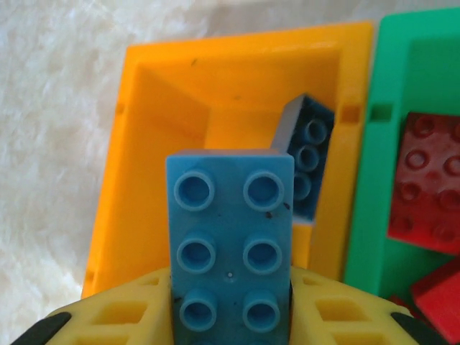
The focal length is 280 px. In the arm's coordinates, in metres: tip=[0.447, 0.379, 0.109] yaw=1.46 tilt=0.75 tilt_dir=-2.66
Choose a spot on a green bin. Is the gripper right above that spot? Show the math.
Green bin: pixel (366, 215)
Spot straight below the gripper: (232, 282)
Error right in the image ≈ 0.041 m
Error up in the image ≈ 0.022 m
Image right, in the arm's axes = (cos(yaw), sin(yaw)) = (cos(1.46), sin(1.46)) = (0.111, 0.994)
Image up, in the arm's axes = (-sin(yaw), cos(yaw)) = (-0.994, 0.111)
Move = error right × image right + error up × image up = 0.041 × (0.111, 0.994) + 0.022 × (-0.994, 0.111) = (-0.017, 0.043) m
New position = tip + move = (0.447, 0.379) + (-0.017, 0.043) = (0.430, 0.422) m
Length of the move = √((-0.017)² + 0.043²) = 0.046 m
Lined up (within 0.02 m)? 0.046 ≥ 0.02, so no
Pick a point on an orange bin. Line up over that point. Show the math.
Orange bin: pixel (144, 144)
Spot straight below the gripper: (232, 282)
Error right in the image ≈ -0.068 m
Error up in the image ≈ 0.063 m
Image right, in the arm's axes = (cos(yaw), sin(yaw)) = (cos(1.46), sin(1.46)) = (0.111, 0.994)
Image up, in the arm's axes = (-sin(yaw), cos(yaw)) = (-0.994, 0.111)
Move = error right × image right + error up × image up = -0.068 × (0.111, 0.994) + 0.063 × (-0.994, 0.111) = (-0.070, -0.061) m
New position = tip + move = (0.447, 0.379) + (-0.070, -0.061) = (0.377, 0.318) m
Length of the move = √((-0.070)² + (-0.061)²) = 0.093 m
Already lined up (within 0.02 m)? 0.093 ≥ 0.02, so no
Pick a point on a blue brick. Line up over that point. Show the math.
Blue brick: pixel (230, 244)
Spot straight below the gripper: (232, 282)
Error right in the image ≈ 0.010 m
Error up in the image ≈ 0.014 m
Image right, in the arm's axes = (cos(yaw), sin(yaw)) = (cos(1.46), sin(1.46)) = (0.111, 0.994)
Image up, in the arm's axes = (-sin(yaw), cos(yaw)) = (-0.994, 0.111)
Move = error right × image right + error up × image up = 0.010 × (0.111, 0.994) + 0.014 × (-0.994, 0.111) = (-0.013, 0.011) m
New position = tip + move = (0.447, 0.379) + (-0.013, 0.011) = (0.434, 0.390) m
Length of the move = √((-0.013)² + 0.011²) = 0.017 m
Already lined up (within 0.02 m)? 0.017 < 0.02, so yes
